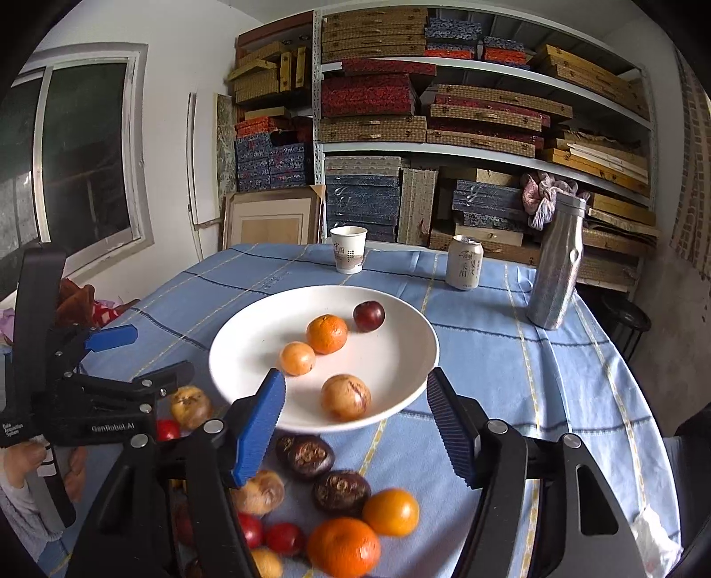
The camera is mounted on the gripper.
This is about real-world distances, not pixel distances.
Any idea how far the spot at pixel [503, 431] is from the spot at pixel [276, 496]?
16.1 centimetres
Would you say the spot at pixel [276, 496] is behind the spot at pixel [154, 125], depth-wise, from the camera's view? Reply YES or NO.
NO
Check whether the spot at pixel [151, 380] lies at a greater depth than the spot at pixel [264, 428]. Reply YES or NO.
YES
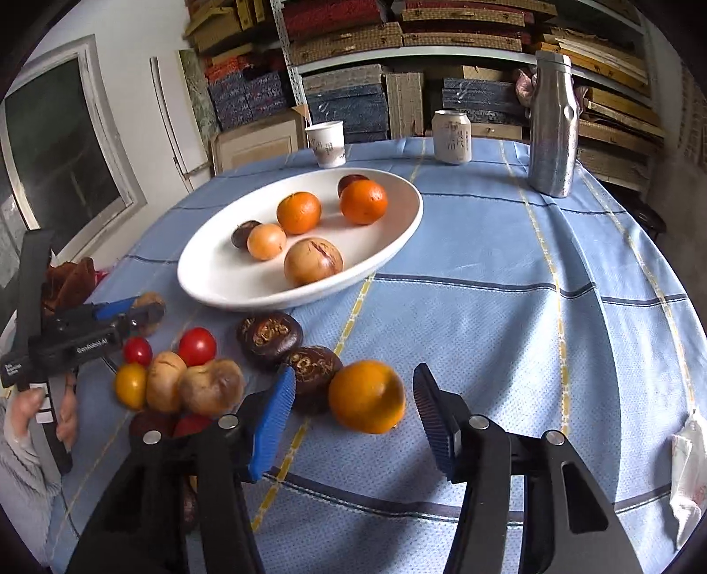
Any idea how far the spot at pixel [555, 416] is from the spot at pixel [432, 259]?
15.9 centimetres
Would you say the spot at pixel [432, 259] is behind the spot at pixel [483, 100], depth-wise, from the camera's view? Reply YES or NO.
NO
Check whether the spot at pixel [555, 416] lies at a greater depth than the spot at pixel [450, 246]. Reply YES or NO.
NO
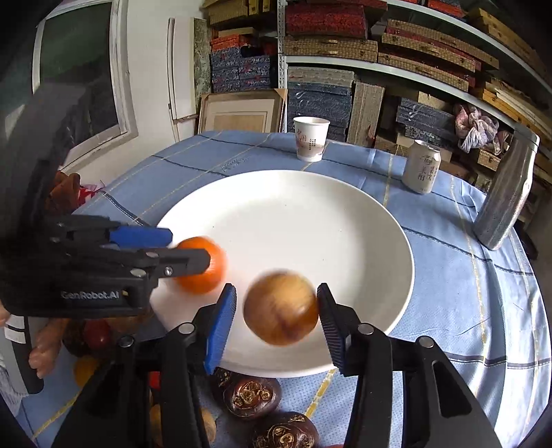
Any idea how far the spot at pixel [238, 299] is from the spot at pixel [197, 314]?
8.8 centimetres
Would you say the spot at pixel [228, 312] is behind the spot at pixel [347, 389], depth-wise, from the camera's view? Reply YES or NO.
NO
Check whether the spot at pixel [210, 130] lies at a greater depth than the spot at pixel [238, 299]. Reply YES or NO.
YES
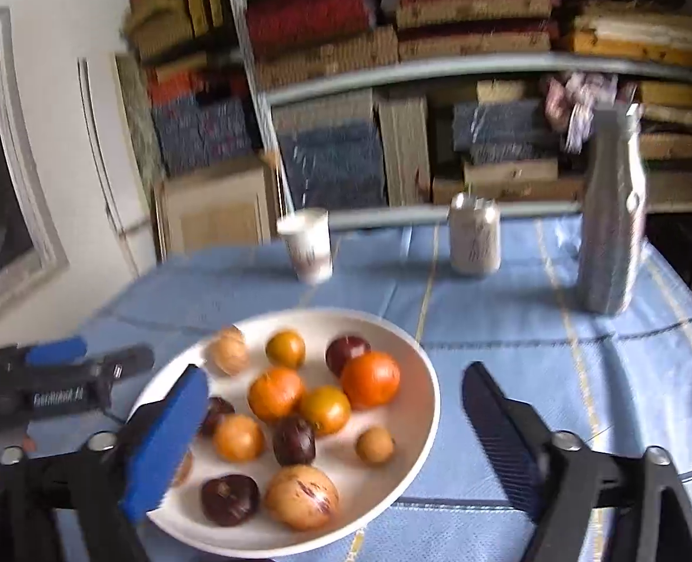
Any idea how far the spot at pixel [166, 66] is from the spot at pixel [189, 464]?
177.4 centimetres
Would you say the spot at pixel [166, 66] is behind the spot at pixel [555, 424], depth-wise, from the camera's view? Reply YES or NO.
YES
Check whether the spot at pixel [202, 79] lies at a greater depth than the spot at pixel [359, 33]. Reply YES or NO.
YES
